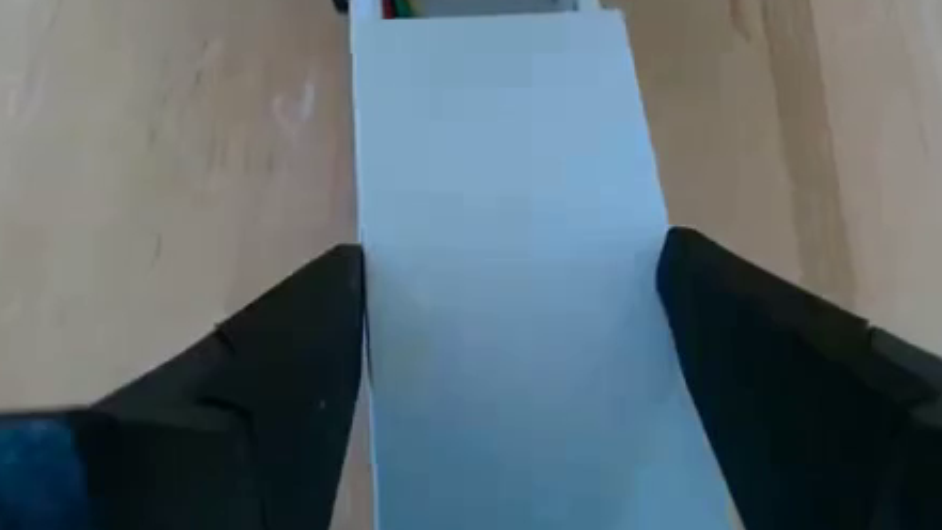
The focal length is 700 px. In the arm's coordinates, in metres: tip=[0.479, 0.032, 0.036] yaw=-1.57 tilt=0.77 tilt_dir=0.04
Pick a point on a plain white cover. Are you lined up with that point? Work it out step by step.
Plain white cover: at (507, 229)
Spot straight below the gripper: (527, 284)
Error right in the image ≈ -0.004 m
Error up in the image ≈ 0.006 m
Image right, in the arm's axes = (cos(yaw), sin(yaw)) = (cos(-1.57), sin(-1.57)) = (0.001, -1.000)
Image up, in the arm's axes = (-sin(yaw), cos(yaw)) = (1.000, 0.001)
Move = error right · image right + error up · image up = -0.004 · (0.001, -1.000) + 0.006 · (1.000, 0.001) = (0.006, 0.004) m
Goal = tip + move = (0.479, 0.032) + (0.006, 0.004) = (0.485, 0.036) m
Length of the move = √(0.006² + 0.004²) = 0.007 m
Lined up (within 0.02 m)? 0.007 < 0.02, so yes
